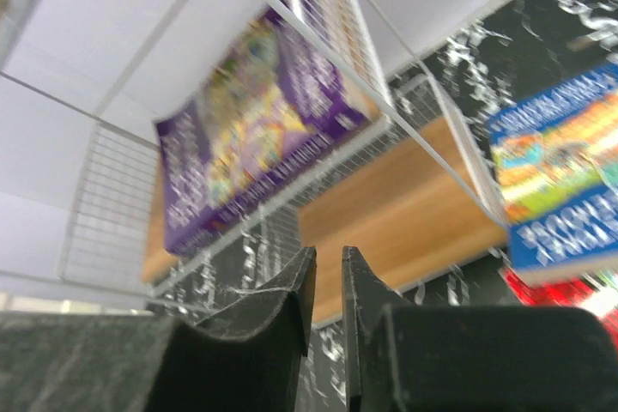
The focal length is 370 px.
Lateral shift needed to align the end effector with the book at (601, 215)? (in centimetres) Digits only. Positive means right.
22.0
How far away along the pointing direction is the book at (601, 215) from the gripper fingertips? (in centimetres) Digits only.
10.7
